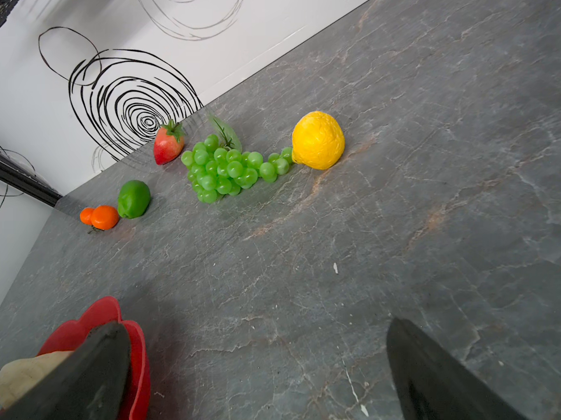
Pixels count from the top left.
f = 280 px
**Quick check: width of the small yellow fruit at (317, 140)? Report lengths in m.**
0.054 m

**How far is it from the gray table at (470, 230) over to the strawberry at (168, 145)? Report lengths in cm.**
43.5 cm

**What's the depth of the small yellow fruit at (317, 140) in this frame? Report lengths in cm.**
27.3 cm

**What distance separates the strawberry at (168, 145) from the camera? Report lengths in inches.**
19.3 in

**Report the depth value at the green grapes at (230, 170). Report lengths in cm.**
31.4 cm

